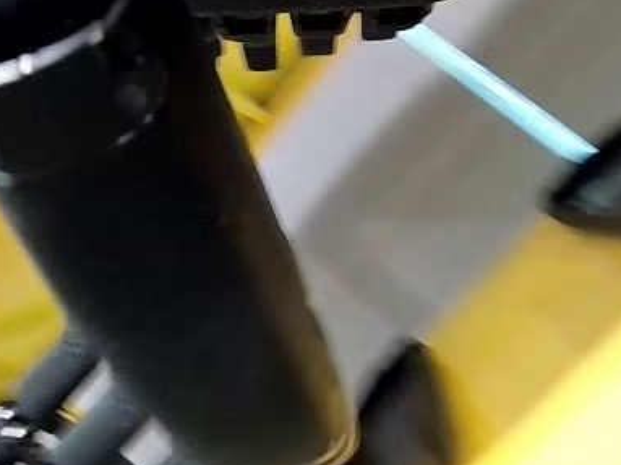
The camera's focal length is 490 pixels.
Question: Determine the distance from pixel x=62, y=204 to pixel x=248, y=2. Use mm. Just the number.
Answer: 37

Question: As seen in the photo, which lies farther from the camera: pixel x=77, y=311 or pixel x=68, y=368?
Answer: pixel x=68, y=368

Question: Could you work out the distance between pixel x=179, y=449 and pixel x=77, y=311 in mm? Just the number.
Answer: 29

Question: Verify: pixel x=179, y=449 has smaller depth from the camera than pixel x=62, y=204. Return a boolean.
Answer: false

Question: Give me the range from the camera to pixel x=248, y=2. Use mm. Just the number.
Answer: 64

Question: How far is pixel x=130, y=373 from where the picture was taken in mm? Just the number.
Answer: 63

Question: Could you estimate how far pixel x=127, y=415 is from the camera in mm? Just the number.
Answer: 125

